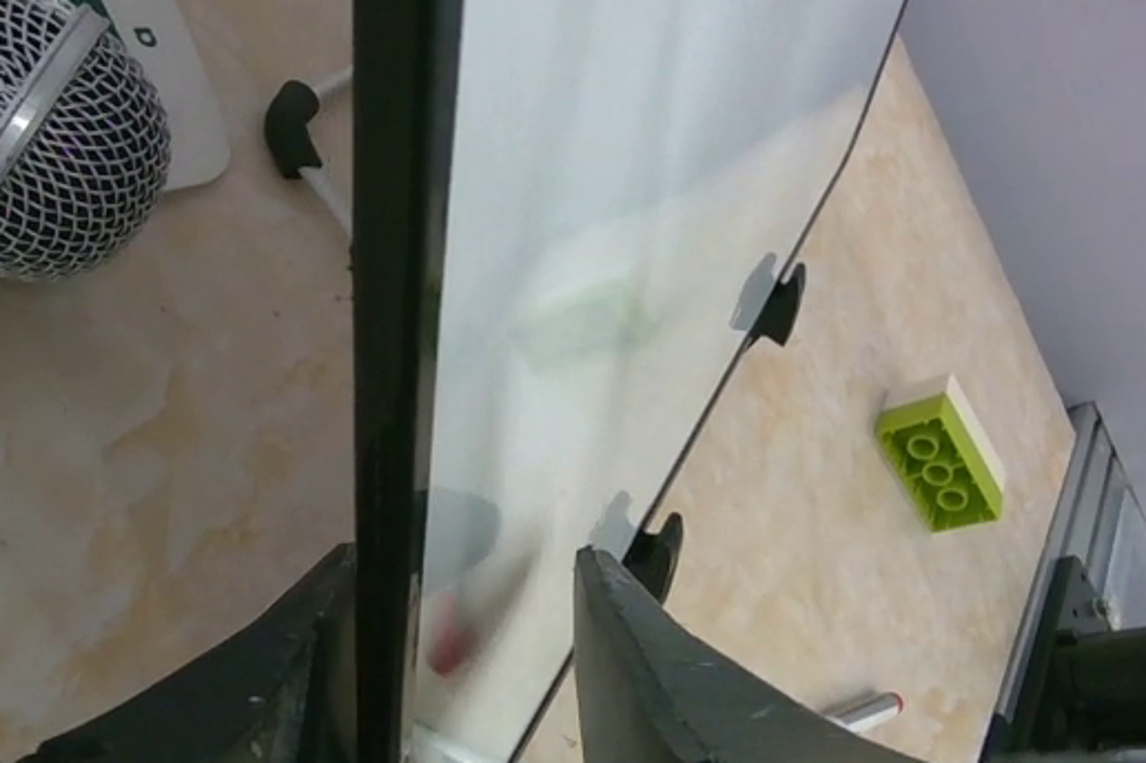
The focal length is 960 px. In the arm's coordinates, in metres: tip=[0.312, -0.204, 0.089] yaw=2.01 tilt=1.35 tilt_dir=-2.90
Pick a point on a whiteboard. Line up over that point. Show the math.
Whiteboard: pixel (577, 185)
Going straight down, the gripper lands at: (468, 574)
Gap right in the image: about -0.027 m (measured in the arm's xy plane; from this camera angle, the point appears right of the landing spot)
Gap up in the image: about 0.029 m
Image right, in the arm's axes = (cos(yaw), sin(yaw)) = (cos(2.01), sin(2.01)) = (-0.425, 0.905)
Image up, in the arm's axes = (-sin(yaw), cos(yaw)) = (-0.905, -0.425)
Move = gap right * image right + gap up * image up = -0.027 * (-0.425, 0.905) + 0.029 * (-0.905, -0.425) = (-0.015, -0.037) m
New position = tip + move = (0.312, -0.204) + (-0.015, -0.037) = (0.297, -0.241) m
Length of the move = sqrt((-0.015)^2 + (-0.037)^2) = 0.040 m
Lined up already (within 0.02 m)? 0.040 >= 0.02, so no
